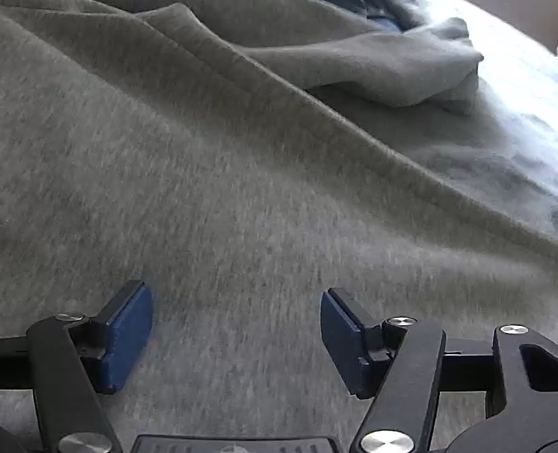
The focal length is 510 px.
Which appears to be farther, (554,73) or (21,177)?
(554,73)

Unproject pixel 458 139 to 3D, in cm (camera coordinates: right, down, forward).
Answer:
(14.5, -6.7, 38.9)

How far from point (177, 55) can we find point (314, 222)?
10.4 cm

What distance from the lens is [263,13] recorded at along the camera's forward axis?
1.086ft

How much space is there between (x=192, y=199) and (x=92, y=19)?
114mm

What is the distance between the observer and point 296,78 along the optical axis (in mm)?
303

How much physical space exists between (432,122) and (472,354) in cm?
32.5

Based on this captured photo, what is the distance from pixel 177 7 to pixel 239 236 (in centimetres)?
13.0

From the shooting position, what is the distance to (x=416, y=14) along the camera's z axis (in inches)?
23.28

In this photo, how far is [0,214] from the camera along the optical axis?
0.15 metres

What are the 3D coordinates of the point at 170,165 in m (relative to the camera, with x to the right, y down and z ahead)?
(-0.043, -0.024, 0.198)

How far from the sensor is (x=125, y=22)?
0.23 metres

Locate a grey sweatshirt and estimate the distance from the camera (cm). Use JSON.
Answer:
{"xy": [16, 110], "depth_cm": 17.8}

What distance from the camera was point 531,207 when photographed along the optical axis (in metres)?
0.35

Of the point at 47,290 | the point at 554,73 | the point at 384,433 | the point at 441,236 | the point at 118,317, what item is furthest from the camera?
the point at 554,73

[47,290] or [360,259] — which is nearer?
[47,290]

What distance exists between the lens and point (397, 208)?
10.07 inches

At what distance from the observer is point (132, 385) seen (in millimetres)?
138
